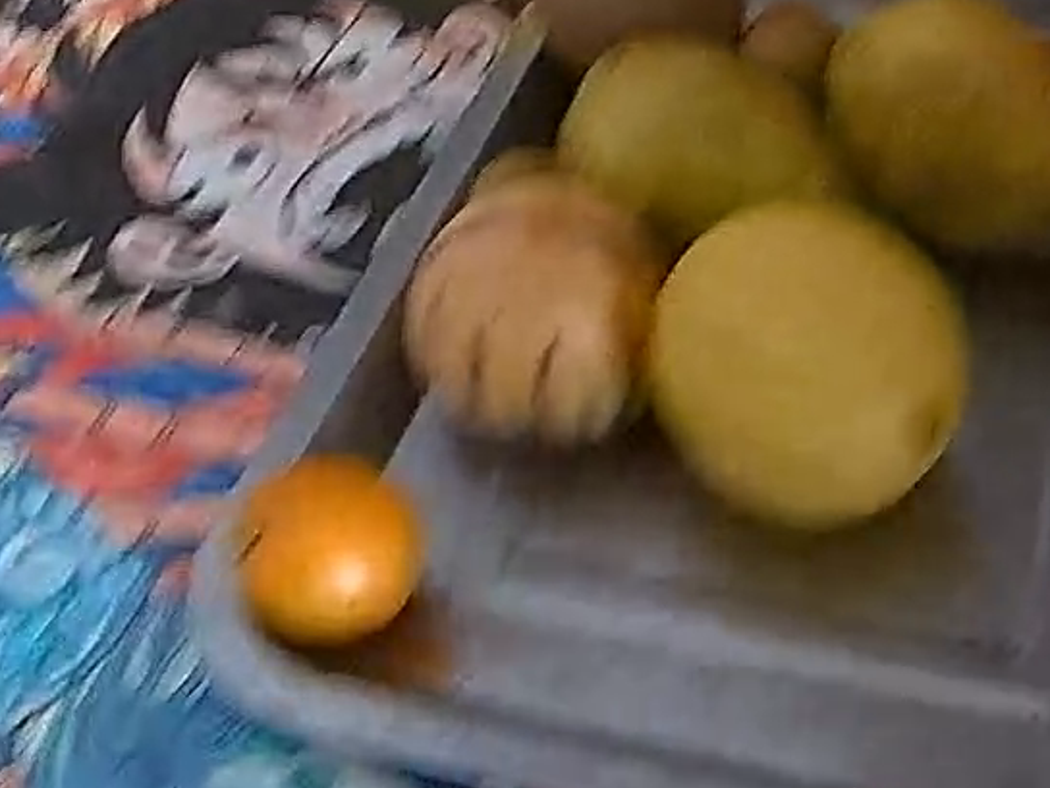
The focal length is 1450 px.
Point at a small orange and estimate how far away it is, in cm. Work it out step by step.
Position in the image: (323, 541)
Edge pixels: (307, 461), (353, 642)
Size in pixels = sqrt((353 - 307)^2 + (642 - 461)^2) = 187 px
Physical size: about 3.5 cm
Distance from the camera = focal length * physical size / size in pixels = 1450 * 3.5 / 187 = 27.1 cm
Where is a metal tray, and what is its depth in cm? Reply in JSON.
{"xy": [1043, 673], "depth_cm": 23.2}
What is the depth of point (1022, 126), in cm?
26.3
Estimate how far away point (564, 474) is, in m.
0.291
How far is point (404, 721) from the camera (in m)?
0.247
